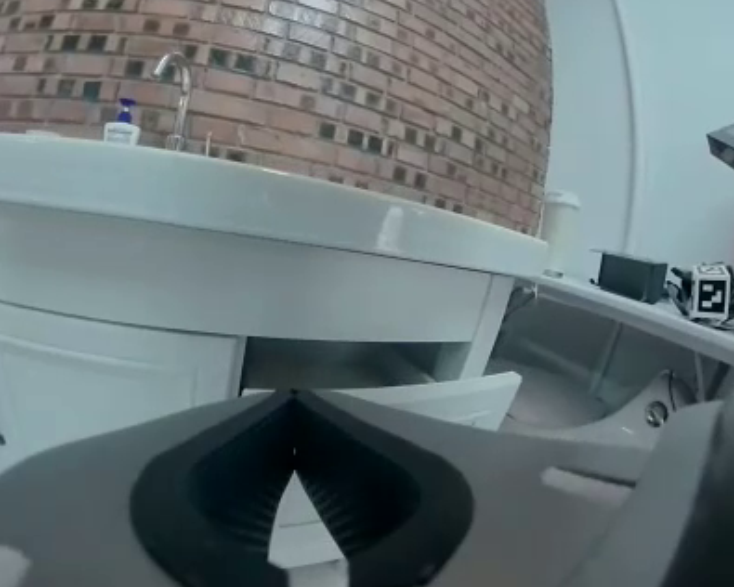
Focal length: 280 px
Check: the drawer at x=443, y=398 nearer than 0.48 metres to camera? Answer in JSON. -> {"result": true}
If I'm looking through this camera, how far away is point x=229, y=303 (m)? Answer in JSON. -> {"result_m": 0.213}
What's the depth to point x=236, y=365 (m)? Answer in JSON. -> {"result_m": 0.239}
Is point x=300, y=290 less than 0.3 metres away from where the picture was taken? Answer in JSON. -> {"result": true}
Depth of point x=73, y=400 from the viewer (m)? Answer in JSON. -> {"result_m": 0.170}
